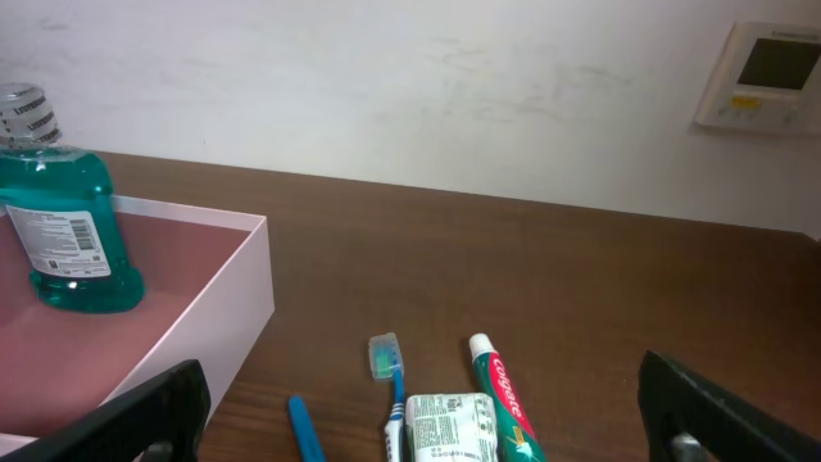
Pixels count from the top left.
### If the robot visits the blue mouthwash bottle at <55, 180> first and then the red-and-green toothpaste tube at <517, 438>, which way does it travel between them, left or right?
Right.

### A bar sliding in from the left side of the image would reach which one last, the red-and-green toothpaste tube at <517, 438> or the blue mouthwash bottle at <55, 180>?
The red-and-green toothpaste tube.

